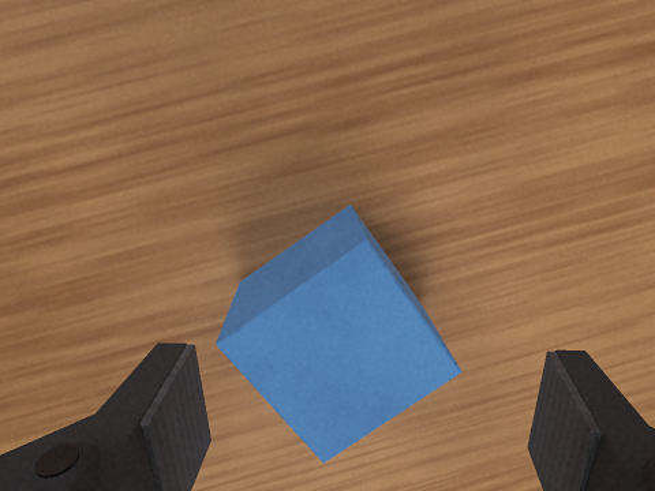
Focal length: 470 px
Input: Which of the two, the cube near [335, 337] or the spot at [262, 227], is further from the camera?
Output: The spot at [262, 227], by depth.
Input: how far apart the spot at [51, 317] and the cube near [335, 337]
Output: Roughly 107 mm in a straight line.
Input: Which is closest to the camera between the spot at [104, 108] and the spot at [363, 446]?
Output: The spot at [104, 108] is nearer the lens.
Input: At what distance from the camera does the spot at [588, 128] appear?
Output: 158 mm or so.
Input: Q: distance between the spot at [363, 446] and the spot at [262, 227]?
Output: Close to 99 mm.
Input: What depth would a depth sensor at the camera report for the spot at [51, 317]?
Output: The spot at [51, 317] sits about 169 mm away.
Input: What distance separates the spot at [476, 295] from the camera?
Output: Looks like 174 mm.
